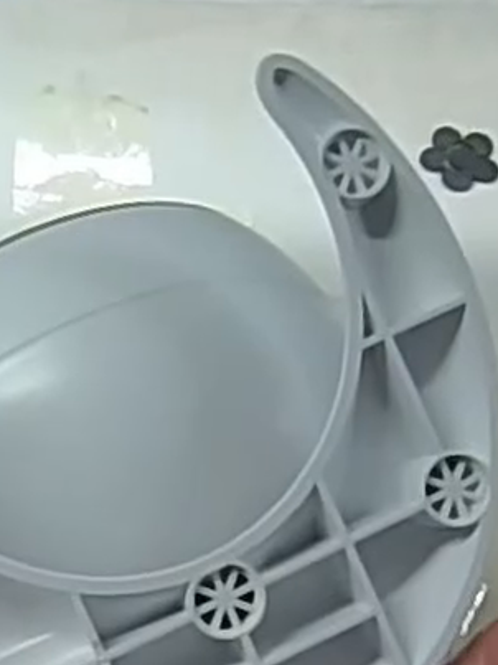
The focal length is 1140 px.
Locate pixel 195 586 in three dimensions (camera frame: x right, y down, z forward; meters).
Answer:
(-0.008, 0.039, 0.175)

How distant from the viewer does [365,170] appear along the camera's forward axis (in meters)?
0.192

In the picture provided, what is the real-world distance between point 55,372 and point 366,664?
72mm

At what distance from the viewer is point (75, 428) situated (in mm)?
192

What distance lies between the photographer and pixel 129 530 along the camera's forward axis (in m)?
0.186

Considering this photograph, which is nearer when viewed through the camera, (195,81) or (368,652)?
(368,652)

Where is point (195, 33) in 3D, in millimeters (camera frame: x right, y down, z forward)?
(-20, -106, 421)

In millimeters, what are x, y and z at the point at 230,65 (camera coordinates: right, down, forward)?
(-7, -94, 414)

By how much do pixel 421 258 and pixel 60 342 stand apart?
0.206 feet

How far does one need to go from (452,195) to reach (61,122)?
0.445ft

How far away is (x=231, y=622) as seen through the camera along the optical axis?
0.574ft

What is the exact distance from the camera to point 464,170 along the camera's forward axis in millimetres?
405

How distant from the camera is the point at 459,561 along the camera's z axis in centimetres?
18.5

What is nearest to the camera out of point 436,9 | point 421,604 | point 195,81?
point 421,604

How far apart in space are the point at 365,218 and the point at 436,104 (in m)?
0.239

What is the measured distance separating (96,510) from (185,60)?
0.259 metres

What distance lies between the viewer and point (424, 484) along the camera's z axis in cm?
18.5

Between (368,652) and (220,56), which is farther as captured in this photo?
(220,56)

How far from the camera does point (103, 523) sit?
0.609 feet

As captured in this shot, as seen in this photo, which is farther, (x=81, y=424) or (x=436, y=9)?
(x=436, y=9)

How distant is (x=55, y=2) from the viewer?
0.427 m

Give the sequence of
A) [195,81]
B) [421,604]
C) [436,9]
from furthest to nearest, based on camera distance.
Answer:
[436,9] → [195,81] → [421,604]

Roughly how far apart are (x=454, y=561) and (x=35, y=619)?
0.223 feet
